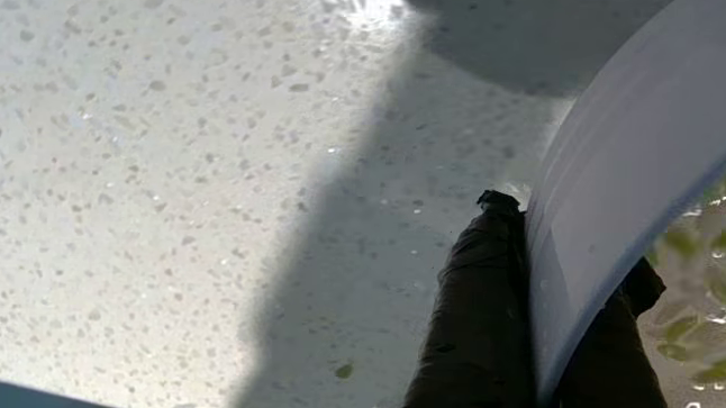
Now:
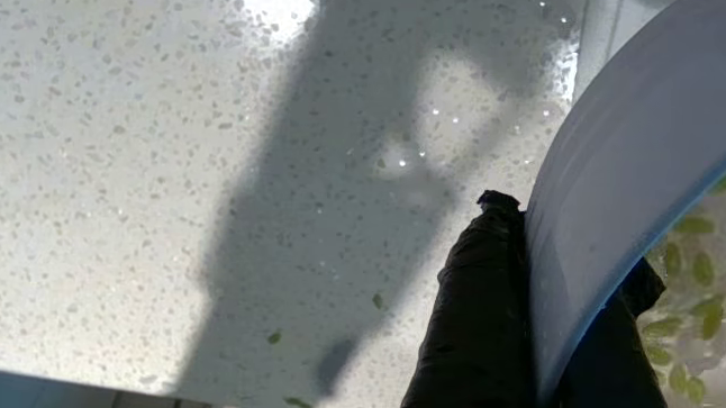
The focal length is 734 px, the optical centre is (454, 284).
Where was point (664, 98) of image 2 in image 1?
on the gripper
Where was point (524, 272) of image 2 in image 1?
on the gripper
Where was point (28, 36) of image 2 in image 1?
out of view
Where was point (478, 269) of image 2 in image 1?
on the gripper
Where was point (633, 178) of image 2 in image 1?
on the gripper
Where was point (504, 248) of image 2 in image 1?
on the gripper
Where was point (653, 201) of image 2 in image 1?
on the gripper
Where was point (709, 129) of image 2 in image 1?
on the gripper
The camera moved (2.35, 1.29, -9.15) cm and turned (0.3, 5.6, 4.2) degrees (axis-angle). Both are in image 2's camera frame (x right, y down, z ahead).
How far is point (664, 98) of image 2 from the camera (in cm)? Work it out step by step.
Match in image 1: it moves with the camera, so can't triangulate
Estimated depth ≈ 9.9 cm
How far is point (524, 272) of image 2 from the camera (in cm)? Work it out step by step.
Match in image 1: it moves with the camera, so can't triangulate
Estimated depth ≈ 11.9 cm
